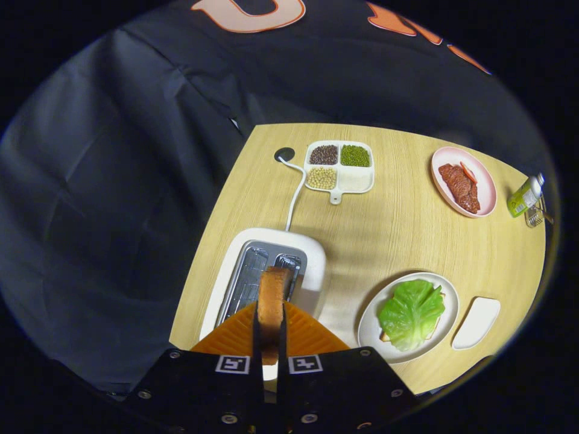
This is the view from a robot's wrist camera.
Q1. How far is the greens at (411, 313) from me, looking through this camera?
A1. 24.8cm

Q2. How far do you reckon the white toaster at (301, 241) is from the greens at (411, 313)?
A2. 25.0cm

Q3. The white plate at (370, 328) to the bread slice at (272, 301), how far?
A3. 26.9cm

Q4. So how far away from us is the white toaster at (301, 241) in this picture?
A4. 21.8cm

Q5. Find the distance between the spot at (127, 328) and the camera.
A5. 48.9cm

